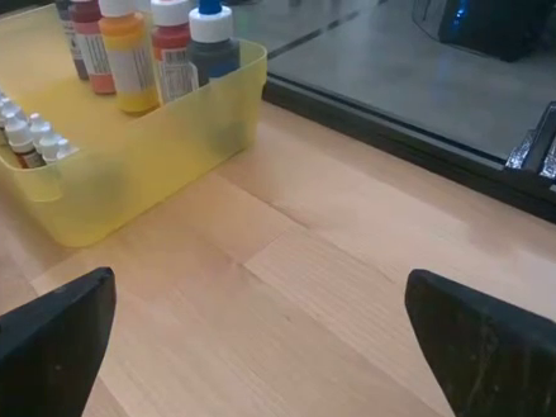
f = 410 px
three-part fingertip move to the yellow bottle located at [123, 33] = left: 8.8 centimeters / up: 8.6 centimeters / forward: 24.8 centimeters
